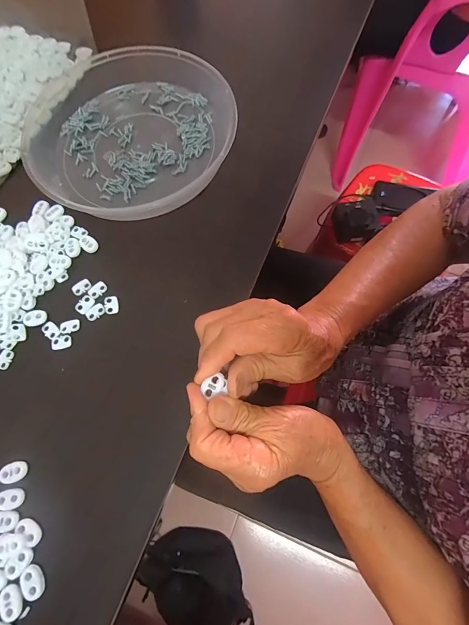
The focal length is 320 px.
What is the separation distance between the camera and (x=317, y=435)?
0.23 meters

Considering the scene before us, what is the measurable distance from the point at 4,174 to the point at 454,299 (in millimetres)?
493

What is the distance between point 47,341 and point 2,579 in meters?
0.19

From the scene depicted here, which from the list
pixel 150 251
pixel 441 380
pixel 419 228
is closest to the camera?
pixel 441 380

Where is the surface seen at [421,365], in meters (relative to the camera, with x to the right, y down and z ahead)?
(0.155, 0.044, 0.268)

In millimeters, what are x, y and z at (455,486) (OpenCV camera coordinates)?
(154, 121, 224)

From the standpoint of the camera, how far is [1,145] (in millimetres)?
395

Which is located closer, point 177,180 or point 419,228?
point 419,228

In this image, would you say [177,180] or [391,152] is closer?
[177,180]

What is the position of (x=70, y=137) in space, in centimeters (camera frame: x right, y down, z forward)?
(-20.3, -21.5, 39.8)

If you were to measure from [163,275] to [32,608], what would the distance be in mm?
293

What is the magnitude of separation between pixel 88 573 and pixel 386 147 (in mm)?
1554

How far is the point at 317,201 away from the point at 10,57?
1.01 meters

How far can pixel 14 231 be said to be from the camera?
355 millimetres

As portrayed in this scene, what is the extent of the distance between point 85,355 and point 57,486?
115 mm

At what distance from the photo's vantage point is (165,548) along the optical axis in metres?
0.86

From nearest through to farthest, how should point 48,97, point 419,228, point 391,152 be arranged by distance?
1. point 419,228
2. point 48,97
3. point 391,152

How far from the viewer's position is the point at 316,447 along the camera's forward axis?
22.4cm

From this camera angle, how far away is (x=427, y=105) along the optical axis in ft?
4.75

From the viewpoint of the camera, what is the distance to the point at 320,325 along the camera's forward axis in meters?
0.26

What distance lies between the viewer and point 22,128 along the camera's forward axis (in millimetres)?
399

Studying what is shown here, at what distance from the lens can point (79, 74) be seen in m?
0.44

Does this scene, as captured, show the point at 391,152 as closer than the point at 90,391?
No
